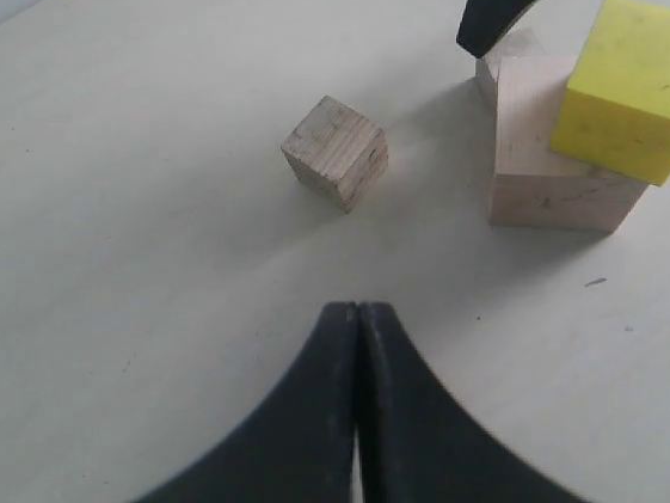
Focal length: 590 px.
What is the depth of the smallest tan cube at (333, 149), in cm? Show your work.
Physical size ~ 6.5 cm
Endpoints: (301, 123), (373, 181)
Size in pixels = sqrt((373 - 301)**2 + (181 - 123)**2) = 92 px
Depth = focal length * physical size / size in pixels = 590 * 6.5 / 92 = 41.7 cm
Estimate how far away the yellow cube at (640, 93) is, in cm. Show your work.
Physical size ~ 8.0 cm
Endpoints: (616, 171), (667, 9)
Size in pixels = sqrt((667 - 616)**2 + (171 - 9)**2) = 170 px
Depth = focal length * physical size / size in pixels = 590 * 8.0 / 170 = 27.8 cm
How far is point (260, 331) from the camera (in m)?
0.39
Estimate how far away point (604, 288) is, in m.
0.37
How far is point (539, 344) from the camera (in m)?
0.36
